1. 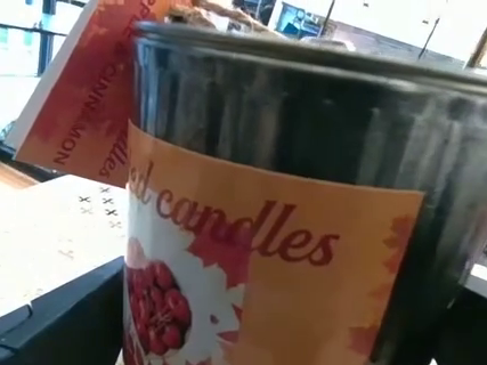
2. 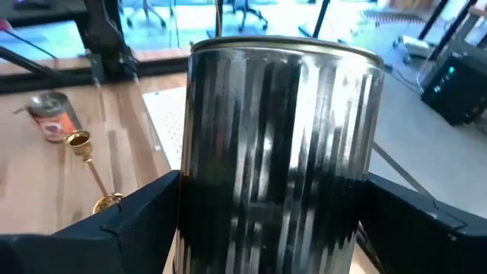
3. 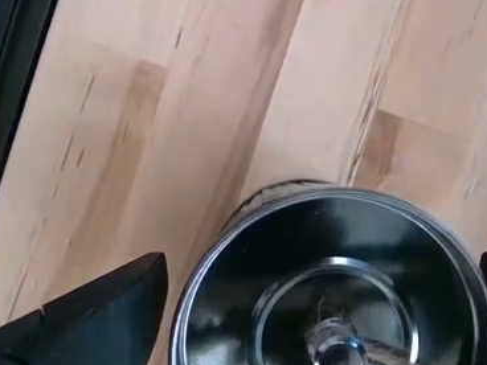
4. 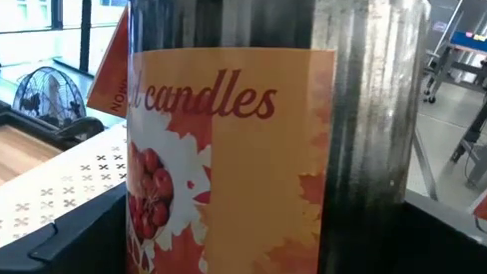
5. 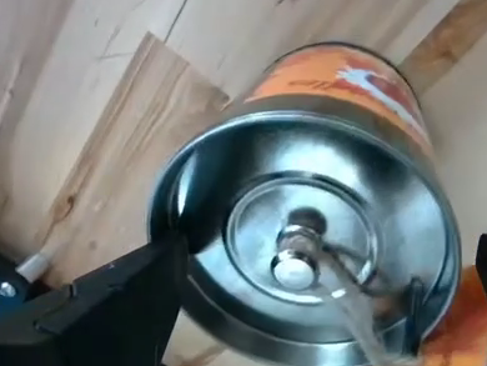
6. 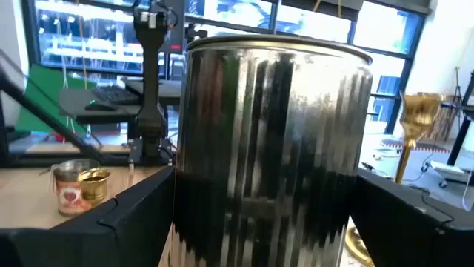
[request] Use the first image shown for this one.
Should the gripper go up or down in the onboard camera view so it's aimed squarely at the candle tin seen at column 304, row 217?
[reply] up
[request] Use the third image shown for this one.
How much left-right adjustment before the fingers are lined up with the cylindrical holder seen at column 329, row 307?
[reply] left: 0.2 cm
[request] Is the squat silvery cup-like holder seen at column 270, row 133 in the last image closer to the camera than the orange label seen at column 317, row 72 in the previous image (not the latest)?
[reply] yes
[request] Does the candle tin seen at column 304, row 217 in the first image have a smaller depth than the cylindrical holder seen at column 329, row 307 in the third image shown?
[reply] yes
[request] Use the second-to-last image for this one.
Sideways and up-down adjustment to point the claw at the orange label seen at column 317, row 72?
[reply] left: 0.4 cm, then up: 4.6 cm
